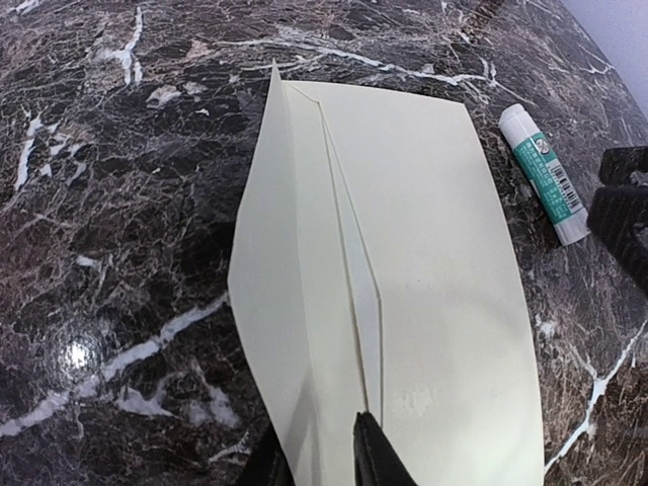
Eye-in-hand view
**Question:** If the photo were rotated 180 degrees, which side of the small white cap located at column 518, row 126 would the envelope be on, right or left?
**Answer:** Right.

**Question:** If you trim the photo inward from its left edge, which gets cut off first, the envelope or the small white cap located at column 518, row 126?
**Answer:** The envelope.

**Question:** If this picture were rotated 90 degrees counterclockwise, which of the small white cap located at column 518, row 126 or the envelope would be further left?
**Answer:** The small white cap.

